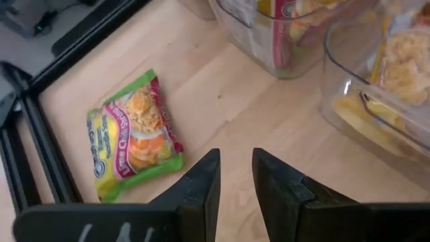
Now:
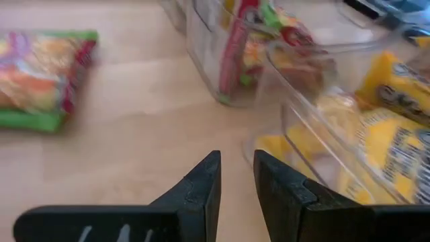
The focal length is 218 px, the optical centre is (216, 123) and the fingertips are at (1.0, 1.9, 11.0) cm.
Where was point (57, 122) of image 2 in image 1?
[182, 162]
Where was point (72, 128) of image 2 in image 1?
[187, 159]
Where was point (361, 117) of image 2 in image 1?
out of view
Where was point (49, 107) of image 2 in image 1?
[169, 154]
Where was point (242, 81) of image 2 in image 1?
[295, 51]
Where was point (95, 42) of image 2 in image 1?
[155, 78]
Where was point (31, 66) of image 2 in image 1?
[142, 132]
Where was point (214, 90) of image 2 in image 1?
[272, 69]
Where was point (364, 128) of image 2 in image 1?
out of view
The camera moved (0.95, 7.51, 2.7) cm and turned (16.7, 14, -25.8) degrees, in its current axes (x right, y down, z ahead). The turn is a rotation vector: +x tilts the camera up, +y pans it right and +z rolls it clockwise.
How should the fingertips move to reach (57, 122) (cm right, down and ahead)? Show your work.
Match in image 1: (182, 162)
Lens distortion: small
With the camera's turn undone = (182, 162) rotated by (-16.7, -14, 25.8) degrees = (87, 201)
Parallax in y = 201 - 122 = 79 px
Pixels from centre = 201 - 123 = 78 px
Depth = (focal length × move down - pixels from centre × move ahead) / parallax = (218 × 7.51 - 78 × 2.7) / 79 = (1637.18 - 210.6) / 79 = 1426.58 / 79 = 18.1 cm
Right of the camera ≈ -13.4 cm
Down from the camera ≈ -0.1 cm
Offset = (right, down, depth) - fingertips = (-13.4, -0.1, 18.1) - (1.0, 1.9, 11.0) = (-14.4, -2.0, 7.1) cm
Between the fingers? no
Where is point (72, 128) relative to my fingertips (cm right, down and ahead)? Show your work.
Match in image 1: (187, 159)
Lens distortion: small
With the camera's turn undone = (187, 159) rotated by (-16.7, -14, 25.8) degrees = (95, 200)
Parallax in y = 200 - 128 = 72 px
Pixels from centre = 200 - 123 = 77 px
Depth = (focal length × move down - pixels from centre × move ahead) / parallax = (218 × 7.51 - 77 × 2.7) / 72 = (1637.18 - 207.9) / 72 = 1429.28 / 72 = 19.9 cm
Right of the camera ≈ -13.3 cm
Down from the camera ≈ 0.5 cm
Offset = (right, down, depth) - fingertips = (-13.3, 0.5, 19.9) - (1.0, 1.9, 11.0) = (-14.3, -1.4, 8.9) cm
Between the fingers? no
